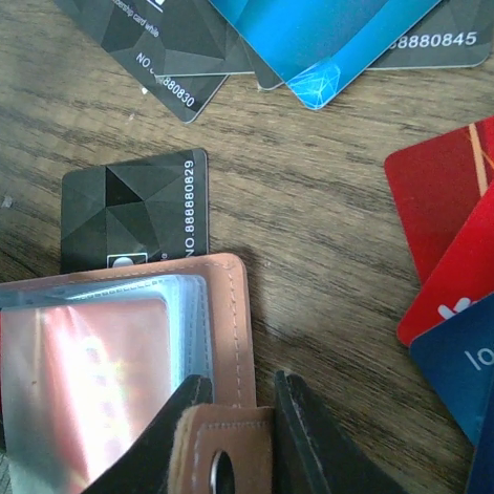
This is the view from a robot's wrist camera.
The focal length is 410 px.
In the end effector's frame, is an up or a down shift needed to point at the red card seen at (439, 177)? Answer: Up
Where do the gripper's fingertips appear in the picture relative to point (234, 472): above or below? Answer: Above
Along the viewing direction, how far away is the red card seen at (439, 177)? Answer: 3.4 inches
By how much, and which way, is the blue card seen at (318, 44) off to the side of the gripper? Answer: Right: 0.7 inches
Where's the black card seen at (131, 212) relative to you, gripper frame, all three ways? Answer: Left: 1.3 inches, up: 1.2 inches and forward: 1.7 inches
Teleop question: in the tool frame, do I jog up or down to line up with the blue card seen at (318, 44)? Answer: Up
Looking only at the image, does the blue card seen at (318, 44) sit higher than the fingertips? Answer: Yes
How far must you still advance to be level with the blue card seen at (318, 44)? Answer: 1.5 inches
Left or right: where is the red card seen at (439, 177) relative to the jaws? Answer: Right
